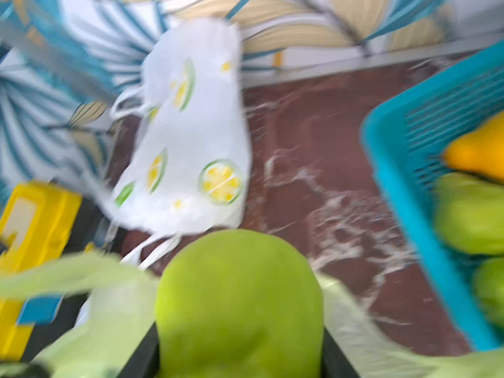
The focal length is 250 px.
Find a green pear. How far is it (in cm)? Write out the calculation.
Position in the image: (239, 305)
Opposite edges: (156, 322), (323, 322)
Size in the image = 323 - 156 = 167 px
Physical size ≈ 5.3 cm
Depth = focal length * physical size / size in the image = 250 * 5.3 / 167 = 7.9 cm
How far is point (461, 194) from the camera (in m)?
0.26
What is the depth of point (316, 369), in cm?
7.6
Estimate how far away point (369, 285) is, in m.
0.33
